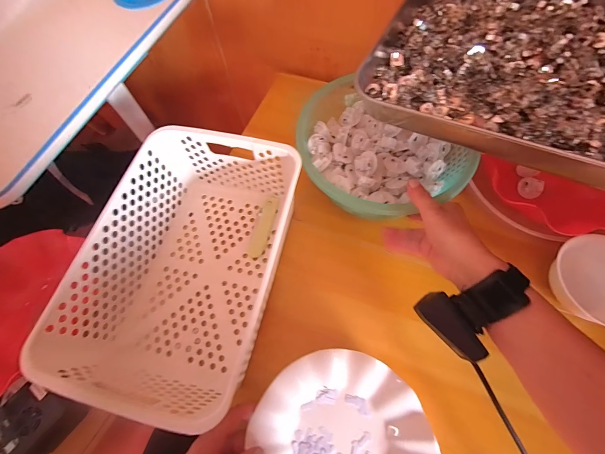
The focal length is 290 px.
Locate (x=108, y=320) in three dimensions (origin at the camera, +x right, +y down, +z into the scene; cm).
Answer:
(-24.3, 11.7, 36.3)

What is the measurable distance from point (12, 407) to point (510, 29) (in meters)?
0.701

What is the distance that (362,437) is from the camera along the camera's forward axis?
312 mm

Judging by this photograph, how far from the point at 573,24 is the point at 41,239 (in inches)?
28.41

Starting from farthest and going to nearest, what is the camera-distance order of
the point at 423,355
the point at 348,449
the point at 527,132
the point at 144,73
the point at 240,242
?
the point at 144,73 → the point at 240,242 → the point at 423,355 → the point at 348,449 → the point at 527,132

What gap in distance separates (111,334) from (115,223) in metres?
0.145

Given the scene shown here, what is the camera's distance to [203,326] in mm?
383

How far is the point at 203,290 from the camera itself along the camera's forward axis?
401mm

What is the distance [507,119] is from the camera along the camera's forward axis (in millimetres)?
239

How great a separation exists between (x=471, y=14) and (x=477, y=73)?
6.8 cm

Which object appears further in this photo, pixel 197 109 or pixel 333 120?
pixel 197 109

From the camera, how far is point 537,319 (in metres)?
0.242

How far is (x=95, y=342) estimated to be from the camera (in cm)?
34.6

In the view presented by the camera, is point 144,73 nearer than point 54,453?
No

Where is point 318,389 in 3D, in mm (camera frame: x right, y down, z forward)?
(18, 184, 328)

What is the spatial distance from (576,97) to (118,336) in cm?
54.0

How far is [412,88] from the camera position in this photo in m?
0.273

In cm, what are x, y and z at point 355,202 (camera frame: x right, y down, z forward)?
(7.2, -3.2, 38.8)

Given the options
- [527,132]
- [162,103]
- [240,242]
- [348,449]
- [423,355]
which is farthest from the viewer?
[162,103]

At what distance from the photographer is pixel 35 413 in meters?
0.363

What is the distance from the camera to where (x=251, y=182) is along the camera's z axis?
0.442m

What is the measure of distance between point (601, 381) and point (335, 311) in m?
0.261
